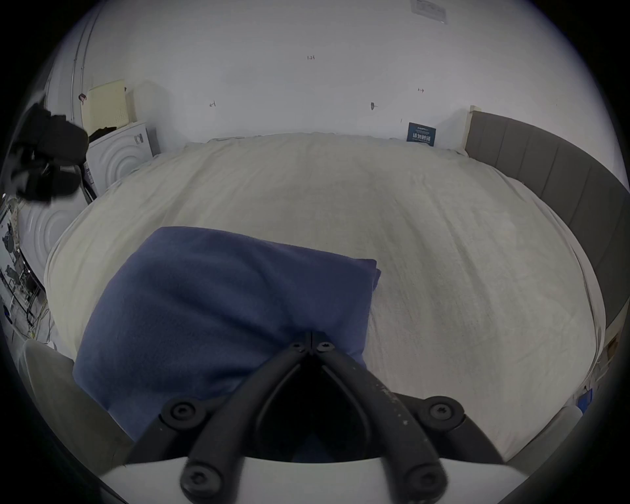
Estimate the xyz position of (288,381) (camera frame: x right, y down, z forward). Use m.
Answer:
(-0.011, 0.053, 0.064)

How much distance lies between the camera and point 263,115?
894 mm

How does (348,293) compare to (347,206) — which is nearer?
(348,293)

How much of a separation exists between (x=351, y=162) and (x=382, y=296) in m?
0.34

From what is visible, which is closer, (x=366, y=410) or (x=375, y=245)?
(x=366, y=410)

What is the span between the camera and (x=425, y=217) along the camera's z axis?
0.23 meters

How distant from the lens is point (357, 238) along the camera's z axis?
20.4 cm

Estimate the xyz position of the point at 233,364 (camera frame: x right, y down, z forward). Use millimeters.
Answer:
(-51, 69, 94)

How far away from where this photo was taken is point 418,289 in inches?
6.10

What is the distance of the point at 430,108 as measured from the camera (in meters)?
0.72

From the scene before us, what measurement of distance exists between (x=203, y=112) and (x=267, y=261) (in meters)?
1.40

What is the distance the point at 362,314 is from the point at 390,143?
802 millimetres

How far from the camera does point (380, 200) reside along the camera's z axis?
10.36 inches

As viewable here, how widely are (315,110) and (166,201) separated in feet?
3.12

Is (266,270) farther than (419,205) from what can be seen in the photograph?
No

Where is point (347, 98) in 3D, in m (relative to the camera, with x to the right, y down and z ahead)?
(0.178, -0.843, 0.787)

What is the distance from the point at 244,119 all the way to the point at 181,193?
946mm

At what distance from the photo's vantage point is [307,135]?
2.472 ft

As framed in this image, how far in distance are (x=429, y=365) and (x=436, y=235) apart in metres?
0.17

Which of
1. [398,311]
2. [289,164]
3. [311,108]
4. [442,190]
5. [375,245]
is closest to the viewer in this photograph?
[398,311]

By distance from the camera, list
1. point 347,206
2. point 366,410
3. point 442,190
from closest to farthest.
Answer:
point 366,410, point 347,206, point 442,190

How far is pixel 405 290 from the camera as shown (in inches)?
6.10

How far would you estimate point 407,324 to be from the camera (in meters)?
0.13
